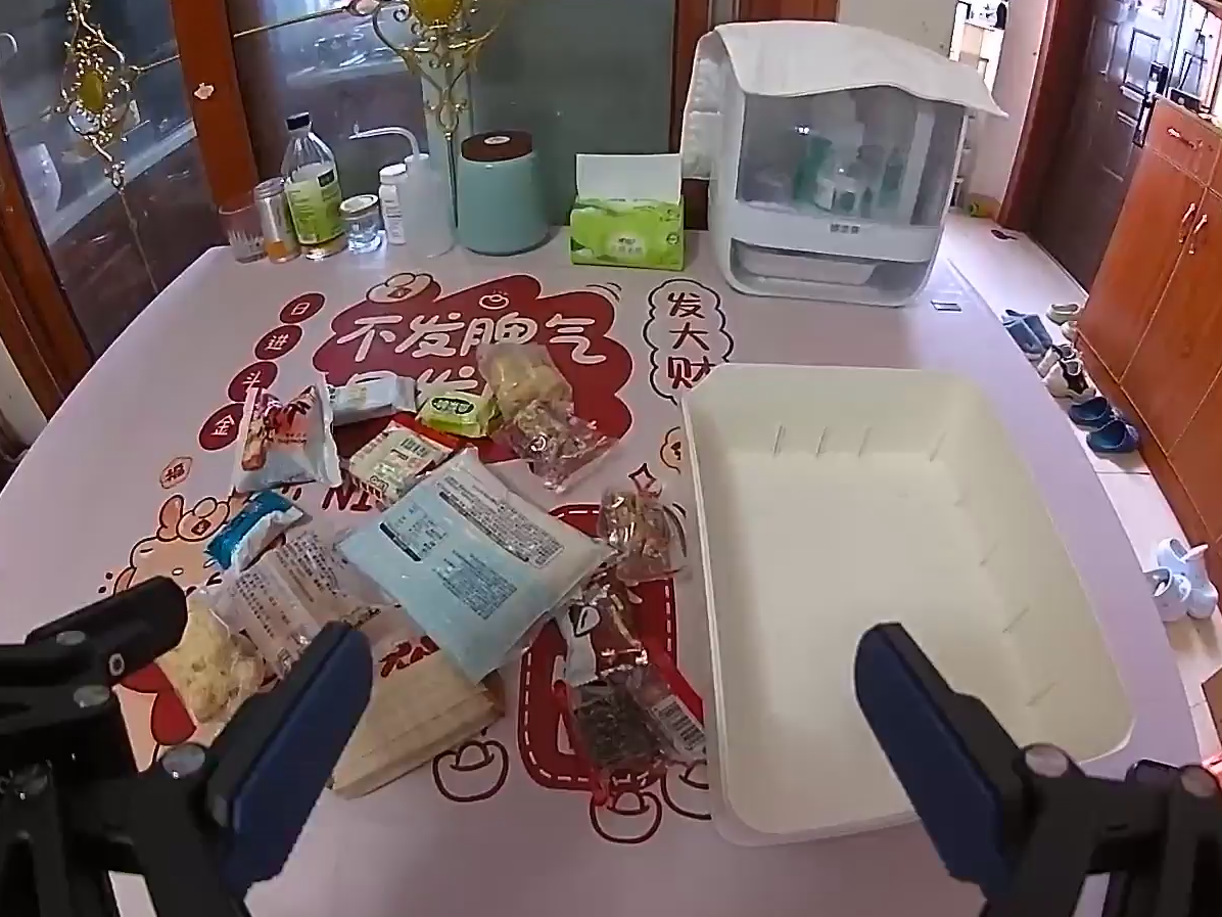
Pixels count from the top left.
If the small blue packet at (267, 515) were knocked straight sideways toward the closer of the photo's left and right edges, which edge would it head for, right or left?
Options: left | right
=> left
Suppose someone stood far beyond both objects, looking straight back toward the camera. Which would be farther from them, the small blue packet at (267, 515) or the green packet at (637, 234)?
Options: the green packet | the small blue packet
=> the small blue packet
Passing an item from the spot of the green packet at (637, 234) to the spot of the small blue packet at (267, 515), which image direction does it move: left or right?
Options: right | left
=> left
